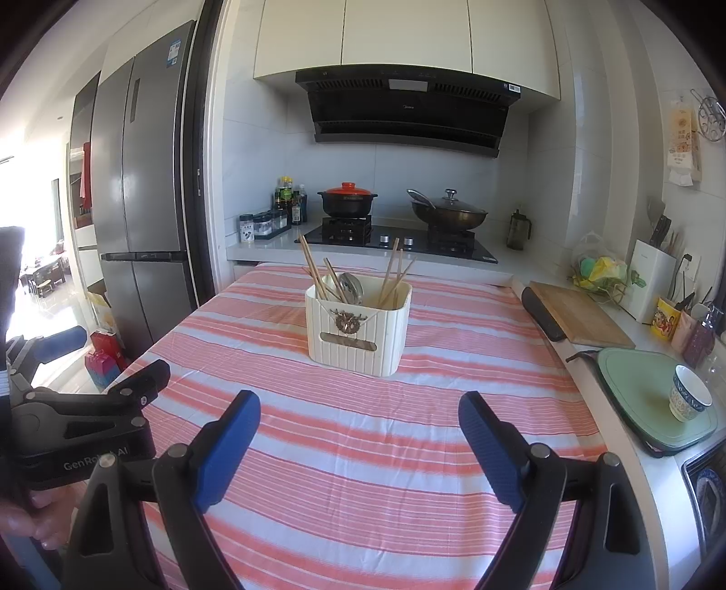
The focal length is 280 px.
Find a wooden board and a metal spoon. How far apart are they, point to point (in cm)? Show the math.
Wooden board: at (581, 318), depth ≈ 50.6 cm
Metal spoon: at (351, 285), depth ≈ 51.8 cm
Difference across the image ≈ 54.4 cm
Depth difference = 51.8 - 50.6 = 1.2 cm
Straight-line distance = √(difference across the image² + depth difference²) = √(54.4² + 1.2²) = 54.4 cm
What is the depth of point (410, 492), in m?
0.271
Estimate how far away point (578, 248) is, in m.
0.756
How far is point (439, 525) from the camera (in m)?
0.228
